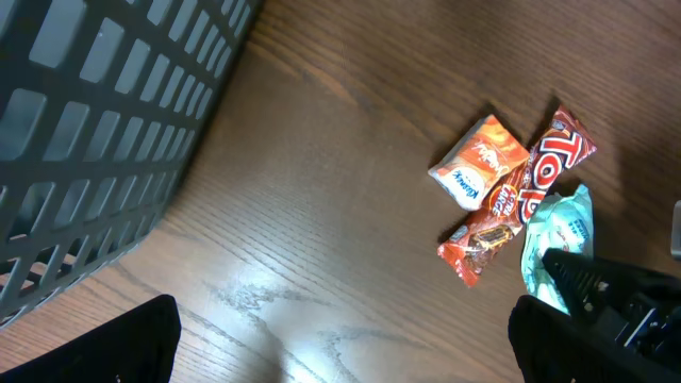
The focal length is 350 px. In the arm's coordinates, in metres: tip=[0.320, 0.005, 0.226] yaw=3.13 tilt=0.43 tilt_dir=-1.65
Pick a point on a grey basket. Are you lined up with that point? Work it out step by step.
Grey basket: pixel (117, 64)
Where the gripper would land: (333, 220)
Error right in the image ~ -0.097 m
Error up in the image ~ 0.088 m
Image right, in the arm's axes = (cos(yaw), sin(yaw)) = (cos(3.13), sin(3.13)) = (-1.000, 0.012)
Image up, in the arm's axes = (-sin(yaw), cos(yaw)) = (-0.012, -1.000)
Move = error right * image right + error up * image up = -0.097 * (-1.000, 0.012) + 0.088 * (-0.012, -1.000) = (0.096, -0.089) m
New position = tip + move = (0.320, 0.005) + (0.096, -0.089) = (0.416, -0.084) m
Length of the move = sqrt(0.096**2 + (-0.089)**2) = 0.131 m
Lined up (within 0.02 m)? 0.131 >= 0.02, so no
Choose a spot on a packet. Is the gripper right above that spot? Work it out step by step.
Packet: pixel (487, 153)
Where the gripper would land: (333, 220)
Error right in the image ~ 0.133 m
Error up in the image ~ 0.064 m
Image right, in the arm's axes = (cos(yaw), sin(yaw)) = (cos(3.13), sin(3.13)) = (-1.000, 0.012)
Image up, in the arm's axes = (-sin(yaw), cos(yaw)) = (-0.012, -1.000)
Move = error right * image right + error up * image up = 0.133 * (-1.000, 0.012) + 0.064 * (-0.012, -1.000) = (-0.134, -0.062) m
New position = tip + move = (0.320, 0.005) + (-0.134, -0.062) = (0.186, -0.057) m
Length of the move = sqrt((-0.134)**2 + (-0.062)**2) = 0.148 m
Lined up (within 0.02 m)? 0.148 >= 0.02, so no
